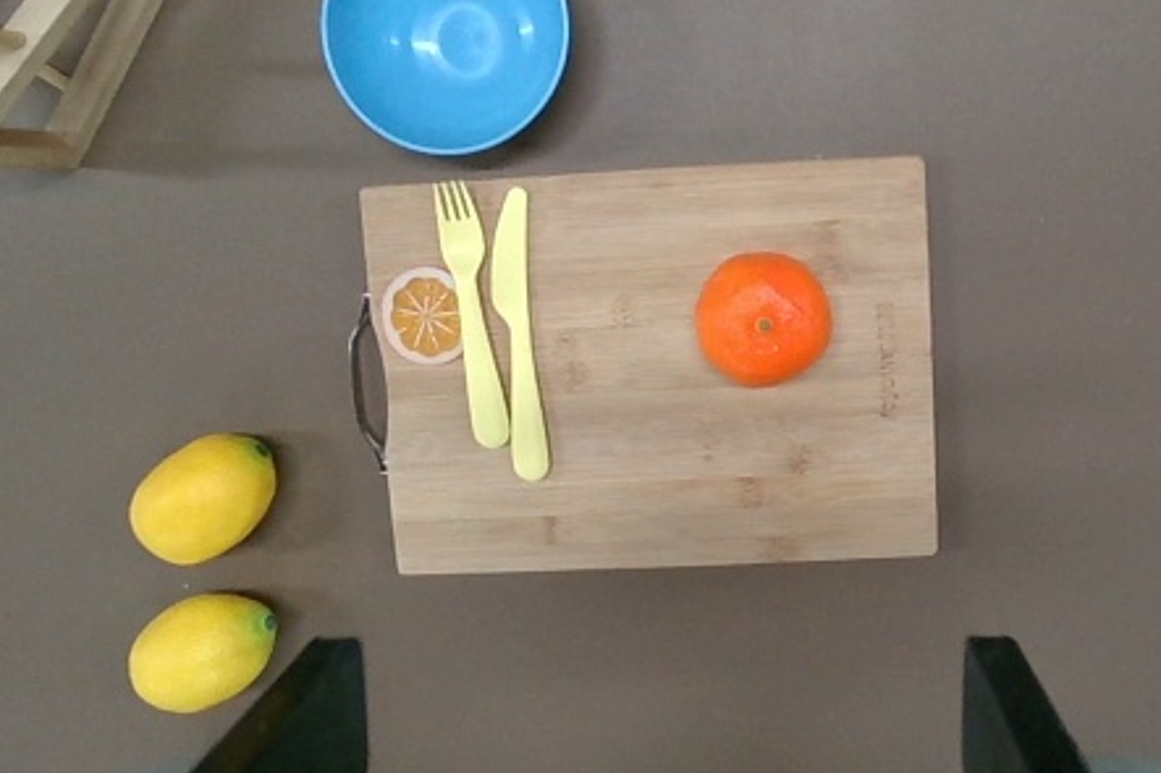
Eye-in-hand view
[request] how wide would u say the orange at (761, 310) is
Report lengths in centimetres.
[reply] My estimate is 7.0 centimetres.
